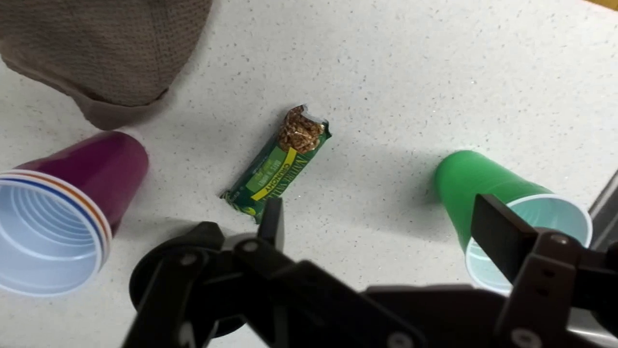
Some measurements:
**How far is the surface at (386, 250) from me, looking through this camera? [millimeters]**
412 millimeters.

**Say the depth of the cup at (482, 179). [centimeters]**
30.3 centimeters.

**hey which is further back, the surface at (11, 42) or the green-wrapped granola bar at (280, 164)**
The green-wrapped granola bar at (280, 164).

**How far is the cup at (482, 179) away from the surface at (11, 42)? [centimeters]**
36.6 centimeters.

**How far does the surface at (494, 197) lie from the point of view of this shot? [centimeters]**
15.1 centimeters.

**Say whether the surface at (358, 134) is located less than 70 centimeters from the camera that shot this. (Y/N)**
Y.

